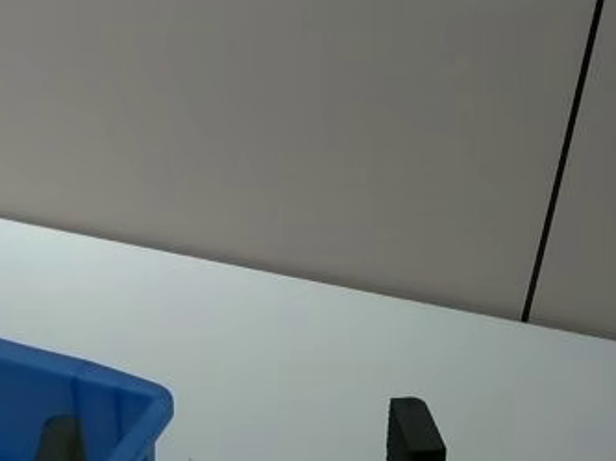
<question>Is it more than 300 mm from the camera to the spot at (x=309, y=130)? (yes/no)</question>
<answer>yes</answer>
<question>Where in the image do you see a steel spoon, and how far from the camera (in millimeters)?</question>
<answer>I can't tell, because I don't see any steel spoon.</answer>
<question>Where in the image can you see the box?</question>
<answer>(x=128, y=397)</answer>
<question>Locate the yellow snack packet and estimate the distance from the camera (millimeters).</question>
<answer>There isn't a yellow snack packet in this view.</answer>
